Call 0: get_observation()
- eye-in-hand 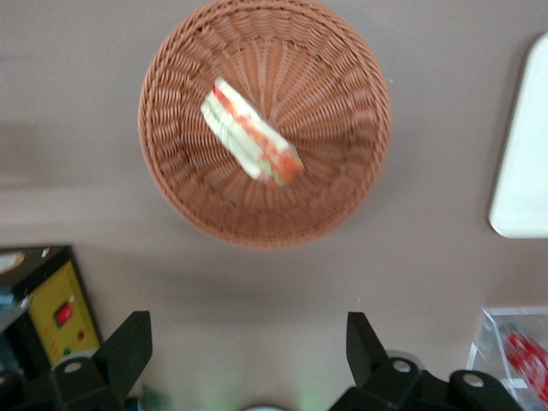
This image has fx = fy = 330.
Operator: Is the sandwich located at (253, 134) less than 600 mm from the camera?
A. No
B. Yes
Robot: B
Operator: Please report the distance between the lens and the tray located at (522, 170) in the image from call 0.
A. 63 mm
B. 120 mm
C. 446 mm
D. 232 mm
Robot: C
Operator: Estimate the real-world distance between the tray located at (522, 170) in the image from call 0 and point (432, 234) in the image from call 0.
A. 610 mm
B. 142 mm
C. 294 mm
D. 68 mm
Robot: B
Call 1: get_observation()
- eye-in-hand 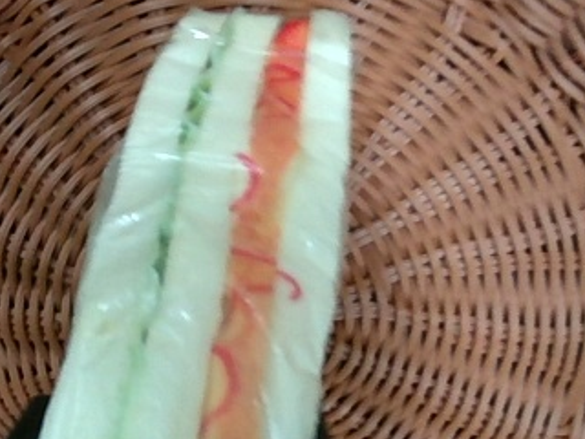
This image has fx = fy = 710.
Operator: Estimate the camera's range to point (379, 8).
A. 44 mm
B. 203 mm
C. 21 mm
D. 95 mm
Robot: B
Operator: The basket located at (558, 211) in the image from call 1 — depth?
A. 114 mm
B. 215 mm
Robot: B
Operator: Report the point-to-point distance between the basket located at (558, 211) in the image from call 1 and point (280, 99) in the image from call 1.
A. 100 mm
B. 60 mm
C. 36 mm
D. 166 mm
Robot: A
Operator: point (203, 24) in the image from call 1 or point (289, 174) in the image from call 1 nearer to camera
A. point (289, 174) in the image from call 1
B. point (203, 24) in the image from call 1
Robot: A
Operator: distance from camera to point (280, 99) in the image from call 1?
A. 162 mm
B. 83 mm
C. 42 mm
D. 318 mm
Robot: A
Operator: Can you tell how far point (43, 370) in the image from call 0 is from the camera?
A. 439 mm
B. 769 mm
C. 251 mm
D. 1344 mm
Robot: A
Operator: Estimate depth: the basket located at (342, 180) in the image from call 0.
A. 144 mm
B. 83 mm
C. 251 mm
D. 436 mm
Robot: D
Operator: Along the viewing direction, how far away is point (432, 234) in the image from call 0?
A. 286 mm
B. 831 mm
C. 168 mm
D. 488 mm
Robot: D
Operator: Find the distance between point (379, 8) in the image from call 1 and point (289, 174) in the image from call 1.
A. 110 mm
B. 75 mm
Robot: B
